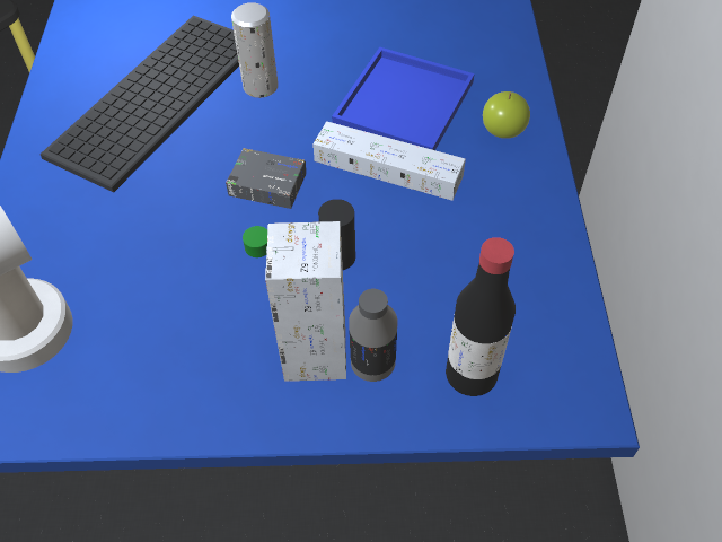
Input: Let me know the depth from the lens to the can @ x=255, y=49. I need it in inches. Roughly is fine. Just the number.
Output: 44
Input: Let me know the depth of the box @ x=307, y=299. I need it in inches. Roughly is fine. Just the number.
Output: 30
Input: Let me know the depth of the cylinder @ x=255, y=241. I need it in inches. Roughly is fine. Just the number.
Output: 39
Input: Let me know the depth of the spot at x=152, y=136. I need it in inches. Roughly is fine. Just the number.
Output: 44
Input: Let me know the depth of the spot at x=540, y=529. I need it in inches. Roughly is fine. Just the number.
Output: 63
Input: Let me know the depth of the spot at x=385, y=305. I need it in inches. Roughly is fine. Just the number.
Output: 32
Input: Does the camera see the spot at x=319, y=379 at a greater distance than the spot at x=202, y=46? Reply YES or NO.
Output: NO.
